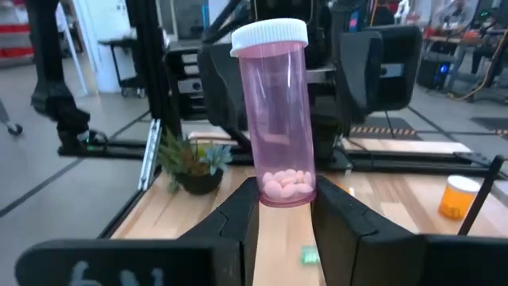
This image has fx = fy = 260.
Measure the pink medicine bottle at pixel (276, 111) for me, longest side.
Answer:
~6.4 cm
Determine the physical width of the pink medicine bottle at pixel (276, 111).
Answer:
~2.3 cm
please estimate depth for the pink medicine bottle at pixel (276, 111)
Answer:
~9.0 cm
